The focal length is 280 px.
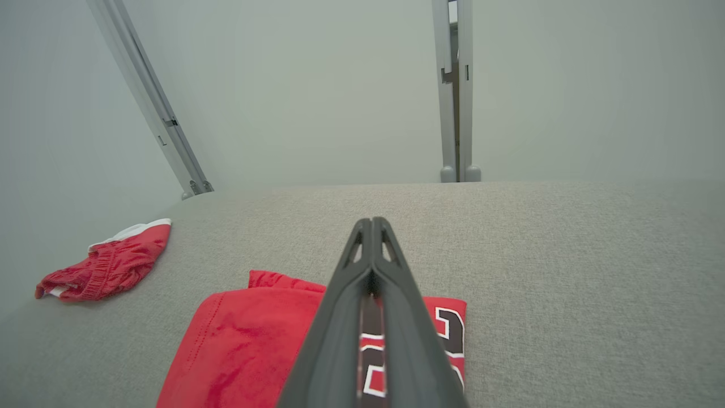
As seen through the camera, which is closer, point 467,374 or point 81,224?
point 467,374

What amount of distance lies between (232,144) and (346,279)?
110.2 centimetres

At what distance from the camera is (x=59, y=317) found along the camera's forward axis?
35.6 centimetres

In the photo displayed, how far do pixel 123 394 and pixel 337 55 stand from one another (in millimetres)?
795

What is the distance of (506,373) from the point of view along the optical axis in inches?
7.60

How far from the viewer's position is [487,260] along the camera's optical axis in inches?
11.13

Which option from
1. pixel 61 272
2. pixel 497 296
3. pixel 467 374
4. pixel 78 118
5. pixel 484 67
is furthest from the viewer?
pixel 78 118

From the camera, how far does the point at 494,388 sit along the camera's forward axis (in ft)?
0.614

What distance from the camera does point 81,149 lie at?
75.8 centimetres

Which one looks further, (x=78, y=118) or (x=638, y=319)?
(x=78, y=118)

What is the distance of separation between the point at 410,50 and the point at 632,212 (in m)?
0.589

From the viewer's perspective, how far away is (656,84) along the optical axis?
0.558 meters

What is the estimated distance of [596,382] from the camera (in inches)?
6.93

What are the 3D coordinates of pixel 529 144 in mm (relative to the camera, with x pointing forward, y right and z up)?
(712, 430, 154)

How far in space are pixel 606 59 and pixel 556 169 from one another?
0.264 meters

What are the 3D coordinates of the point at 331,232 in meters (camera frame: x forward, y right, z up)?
(0.381, -0.042, -0.038)

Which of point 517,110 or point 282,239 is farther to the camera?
point 517,110

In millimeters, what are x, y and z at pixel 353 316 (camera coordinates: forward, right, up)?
(69, -2, -28)

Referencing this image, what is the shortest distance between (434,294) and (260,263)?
8.47 inches

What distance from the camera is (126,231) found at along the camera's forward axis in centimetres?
50.9

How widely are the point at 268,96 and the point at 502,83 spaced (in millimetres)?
676

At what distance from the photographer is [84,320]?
338 millimetres

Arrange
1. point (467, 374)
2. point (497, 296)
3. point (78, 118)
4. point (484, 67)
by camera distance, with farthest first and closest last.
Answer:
point (78, 118) → point (484, 67) → point (497, 296) → point (467, 374)
